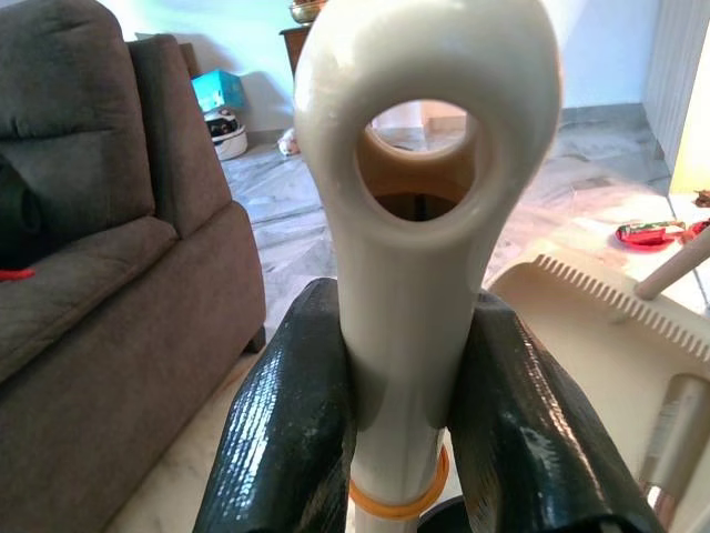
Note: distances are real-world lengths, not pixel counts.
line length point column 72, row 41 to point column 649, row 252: 152.1 centimeters.
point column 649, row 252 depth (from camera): 133.0 centimeters.
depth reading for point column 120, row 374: 81.0 centimeters.
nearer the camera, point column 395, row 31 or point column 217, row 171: Point column 395, row 31.
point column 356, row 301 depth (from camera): 6.6 centimeters.
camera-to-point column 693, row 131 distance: 143.1 centimeters.
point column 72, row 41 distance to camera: 80.6 centimeters.
